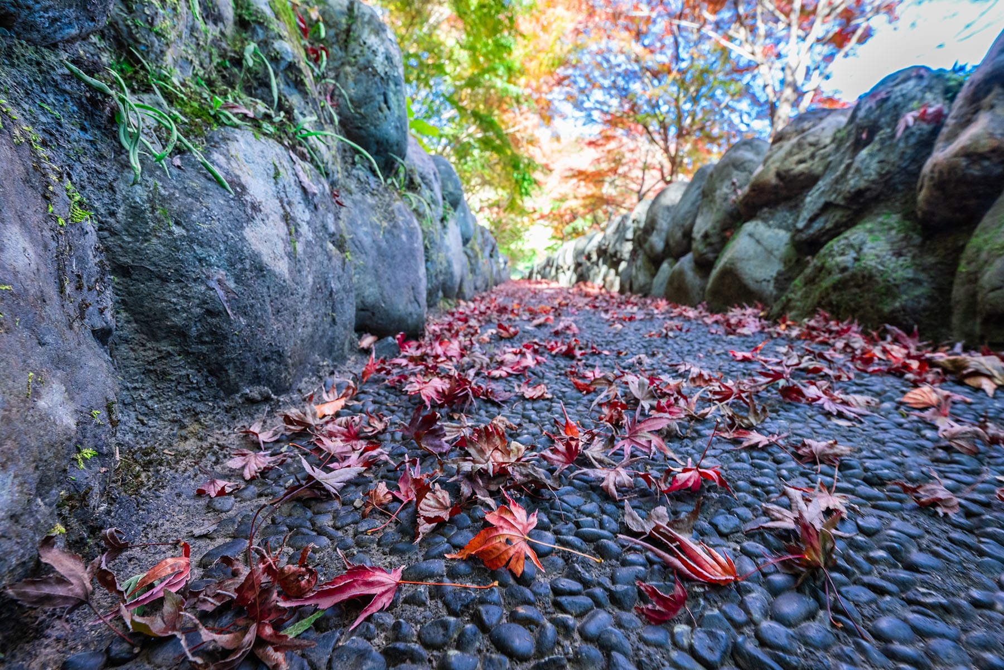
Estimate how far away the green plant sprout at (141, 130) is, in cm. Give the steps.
Edges: (63, 61), (232, 194)
Physical span ~ 17.7 cm
Apparent span = sqrt((232 - 63)**2 + (194 - 61)**2) = 215 px
Focal length ~ 450 px
Distance from the camera = focal length * physical span / apparent span = 450 * 17.7 / 215 = 37.0 cm
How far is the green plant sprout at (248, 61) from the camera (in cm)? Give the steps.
Edges: (245, 47), (277, 102)
Physical span ~ 8.0 cm
Apparent span = sqrt((277 - 245)**2 + (102 - 47)**2) = 64 px
Distance from the camera = focal length * physical span / apparent span = 450 * 8.0 / 64 = 56.2 cm
